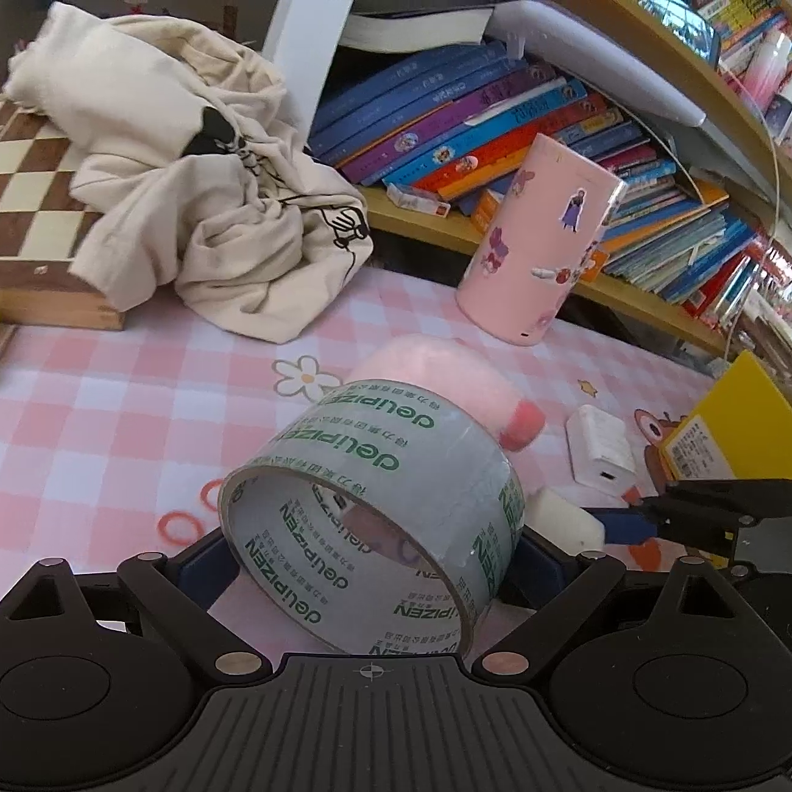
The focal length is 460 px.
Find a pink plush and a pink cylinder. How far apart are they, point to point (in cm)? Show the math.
Pink plush: at (445, 367), depth ≈ 17.0 cm
Pink cylinder: at (540, 240), depth ≈ 30.2 cm
Offset in the image plane ≈ 14.8 cm
Depth offset = 30.2 − 17.0 = 13.2 cm
Straight-line distance = √(offset in the image plane² + depth offset²) = √(14.8² + 13.2²) = 19.8 cm
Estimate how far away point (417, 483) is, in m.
0.099
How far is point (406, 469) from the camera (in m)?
0.101
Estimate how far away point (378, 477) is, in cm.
9.7
